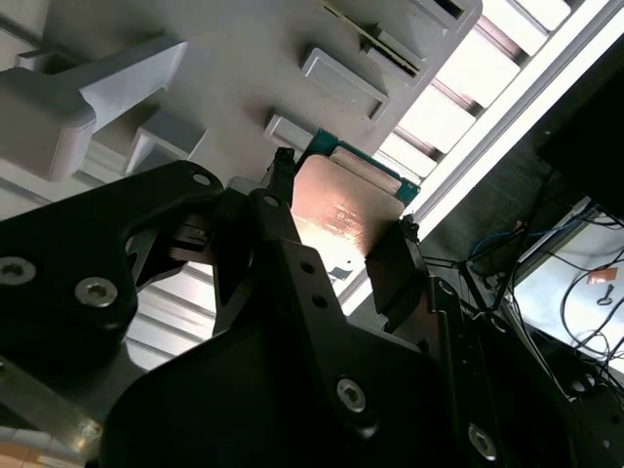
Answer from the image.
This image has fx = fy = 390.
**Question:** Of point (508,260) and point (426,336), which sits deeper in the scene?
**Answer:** point (508,260)

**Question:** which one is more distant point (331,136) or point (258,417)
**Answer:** point (331,136)

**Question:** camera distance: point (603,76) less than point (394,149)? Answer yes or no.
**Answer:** no

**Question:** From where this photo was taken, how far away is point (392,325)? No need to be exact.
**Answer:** 127 mm

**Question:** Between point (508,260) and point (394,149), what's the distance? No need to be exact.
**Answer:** 1246 mm

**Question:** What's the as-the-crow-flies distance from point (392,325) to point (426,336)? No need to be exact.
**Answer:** 29 mm

